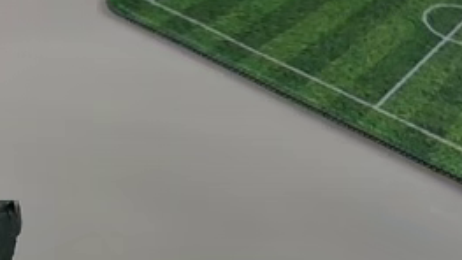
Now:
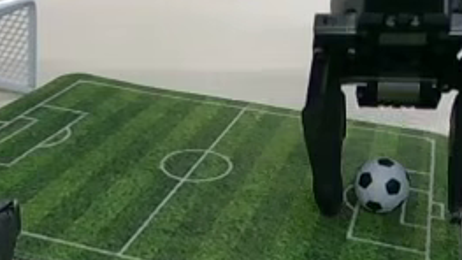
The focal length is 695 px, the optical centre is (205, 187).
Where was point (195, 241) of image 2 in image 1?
[455, 110]
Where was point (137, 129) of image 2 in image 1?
out of view
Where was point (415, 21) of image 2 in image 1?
moved
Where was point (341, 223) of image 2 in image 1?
out of view
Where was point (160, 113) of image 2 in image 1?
out of view
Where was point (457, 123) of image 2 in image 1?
out of view
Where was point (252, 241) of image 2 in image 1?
out of view
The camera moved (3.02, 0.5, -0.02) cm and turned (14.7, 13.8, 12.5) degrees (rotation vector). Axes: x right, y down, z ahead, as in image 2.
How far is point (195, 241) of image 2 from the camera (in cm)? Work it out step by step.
In image 1: (455, 110)
Lens distortion: small
Corrected for the turn = (455, 110) rotated by (-14.7, -13.8, -12.5) degrees = (276, 256)
Parallax in x = 276 − 195 = 81 px
Pixels from centre = 276 − 205 = 71 px
Depth = (focal length × move right − pixels from centre × move ahead) / parallax = (695 × 3.02 − 71 × (-0.02)) / 81 = (2098.9 − (-1.42)) / 81 = 2100.32 / 81 = 25.9 cm
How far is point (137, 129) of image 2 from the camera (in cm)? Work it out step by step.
In image 1: out of view, so can't triangulate
Depth ≈ 35.4 cm
